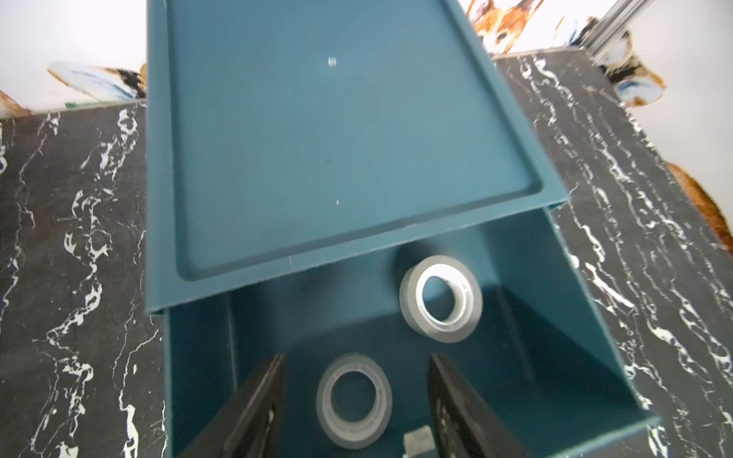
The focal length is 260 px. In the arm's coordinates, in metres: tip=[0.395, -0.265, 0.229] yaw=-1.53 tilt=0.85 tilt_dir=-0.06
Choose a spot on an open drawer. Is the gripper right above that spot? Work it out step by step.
Open drawer: pixel (602, 348)
Where the gripper would land: (347, 355)
Gap right in the image ≈ 0.113 m
Gap up in the image ≈ 0.004 m
Image right, in the arm's axes = (cos(yaw), sin(yaw)) = (cos(-1.53), sin(-1.53)) = (0.041, -0.999)
Image up, in the arm's axes = (-sin(yaw), cos(yaw)) = (0.999, 0.041)
Move = gap right × image right + gap up × image up = 0.113 × (0.041, -0.999) + 0.004 × (0.999, 0.041) = (0.009, -0.113) m
New position = tip + move = (0.395, -0.265) + (0.009, -0.113) = (0.404, -0.378) m
Length of the move = √(0.009² + (-0.113)²) = 0.113 m
Lined up (within 0.02 m)? 0.113 ≥ 0.02, so no
